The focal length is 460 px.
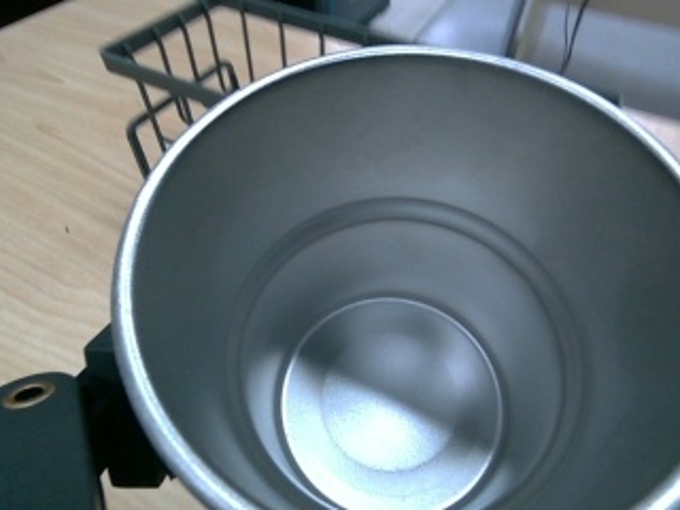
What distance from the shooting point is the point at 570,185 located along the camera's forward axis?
7.1 cm

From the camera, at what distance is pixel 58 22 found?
1.545 feet

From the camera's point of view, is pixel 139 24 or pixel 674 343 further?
pixel 139 24

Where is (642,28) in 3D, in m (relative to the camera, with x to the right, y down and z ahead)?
(1.333, -0.997, 1.963)

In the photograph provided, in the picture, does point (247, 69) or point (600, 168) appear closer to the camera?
point (600, 168)

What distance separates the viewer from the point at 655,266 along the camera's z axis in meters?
0.060

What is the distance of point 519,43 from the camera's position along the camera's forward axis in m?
1.507

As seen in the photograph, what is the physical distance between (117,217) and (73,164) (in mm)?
69

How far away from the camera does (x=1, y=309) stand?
0.827 feet

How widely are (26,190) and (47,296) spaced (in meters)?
0.098

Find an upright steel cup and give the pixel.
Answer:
[428,309]

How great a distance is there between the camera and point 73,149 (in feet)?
1.115

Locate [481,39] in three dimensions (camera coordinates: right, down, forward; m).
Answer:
(0.580, -0.884, 1.860)

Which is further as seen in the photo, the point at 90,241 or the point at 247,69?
the point at 247,69

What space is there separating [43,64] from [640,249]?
497mm

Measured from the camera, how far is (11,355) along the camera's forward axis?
23.5 centimetres

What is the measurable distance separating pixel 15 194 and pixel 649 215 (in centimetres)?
35.7

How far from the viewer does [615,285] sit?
0.219 feet
